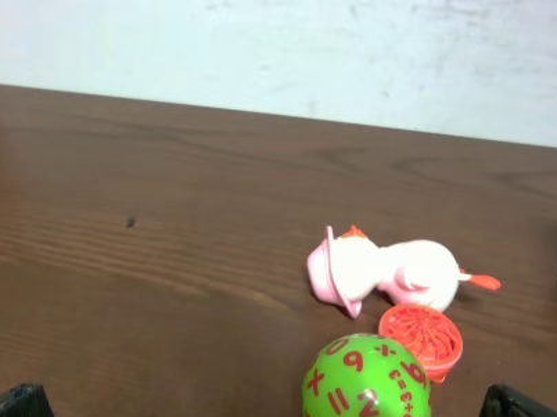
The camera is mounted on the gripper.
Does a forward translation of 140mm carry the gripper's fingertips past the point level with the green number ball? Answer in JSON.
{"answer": true}

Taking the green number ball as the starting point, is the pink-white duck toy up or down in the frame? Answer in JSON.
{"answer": "up"}

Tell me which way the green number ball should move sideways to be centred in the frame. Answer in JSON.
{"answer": "left"}

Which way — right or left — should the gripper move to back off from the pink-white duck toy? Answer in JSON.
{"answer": "left"}

